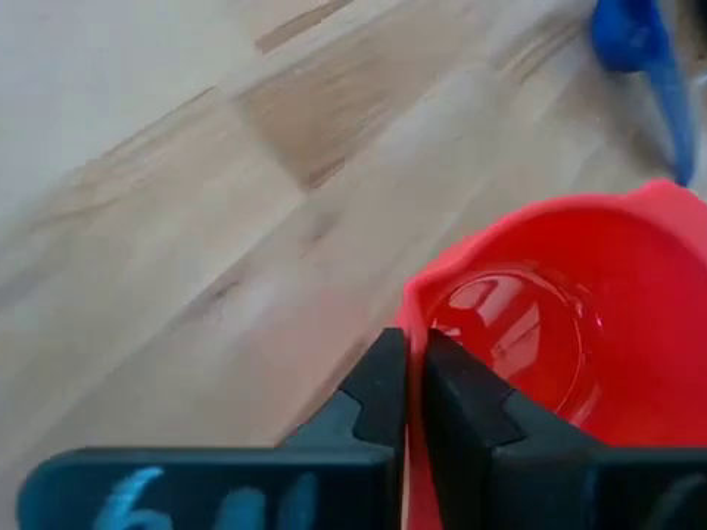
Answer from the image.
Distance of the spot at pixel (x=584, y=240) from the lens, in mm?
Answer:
approximately 121 mm
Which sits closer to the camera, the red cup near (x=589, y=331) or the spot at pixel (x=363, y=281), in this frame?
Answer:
the red cup near (x=589, y=331)
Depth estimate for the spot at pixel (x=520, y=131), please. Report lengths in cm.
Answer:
approximately 21.6 cm
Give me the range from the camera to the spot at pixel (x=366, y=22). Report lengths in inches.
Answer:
approximately 7.2 in
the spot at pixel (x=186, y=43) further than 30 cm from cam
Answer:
no
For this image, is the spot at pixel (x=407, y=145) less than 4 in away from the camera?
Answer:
no
